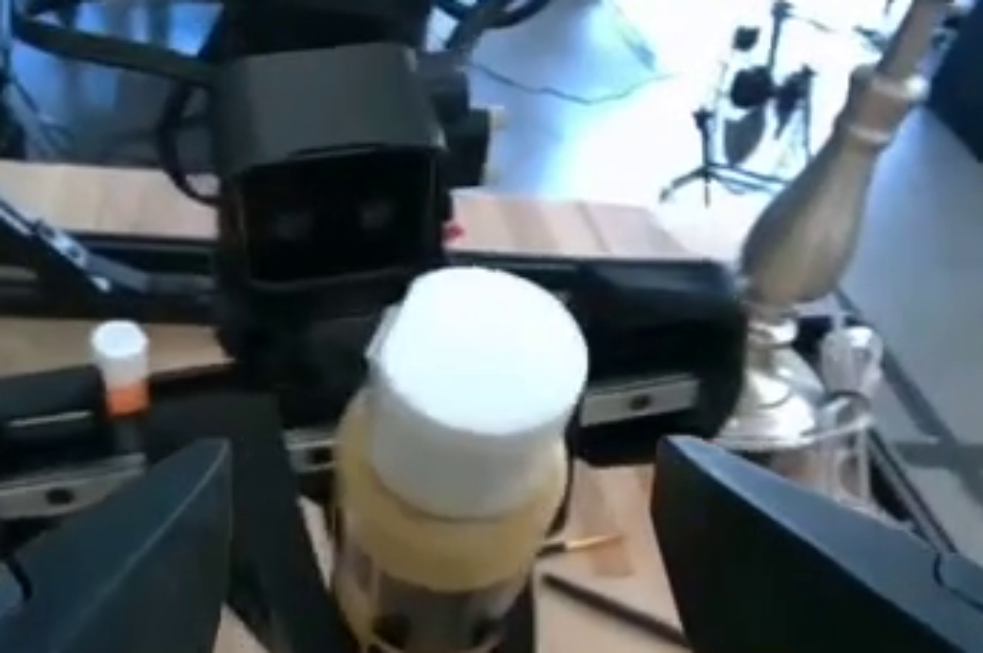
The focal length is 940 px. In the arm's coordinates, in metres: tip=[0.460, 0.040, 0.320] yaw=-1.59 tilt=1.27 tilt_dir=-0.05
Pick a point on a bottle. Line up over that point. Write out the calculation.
Bottle: pixel (451, 465)
Going straight down, the gripper lands at: (467, 484)
Gap right in the picture ≈ -0.002 m
Gap up in the picture ≈ 0.005 m
Picture right, in the arm's axes = (cos(yaw), sin(yaw)) = (cos(-1.59), sin(-1.59)) = (-0.019, -1.000)
Picture up, in the arm's axes = (-sin(yaw), cos(yaw)) = (1.000, -0.019)
Move = gap right × picture right + gap up × picture up = -0.002 × (-0.019, -1.000) + 0.005 × (1.000, -0.019) = (0.005, 0.002) m
New position = tip + move = (0.460, 0.040) + (0.005, 0.002) = (0.465, 0.042) m
Distance to move = √(0.005² + 0.002²) = 0.005 m
Lined up to begin with (within 0.02 m)? 0.005 < 0.02, so yes
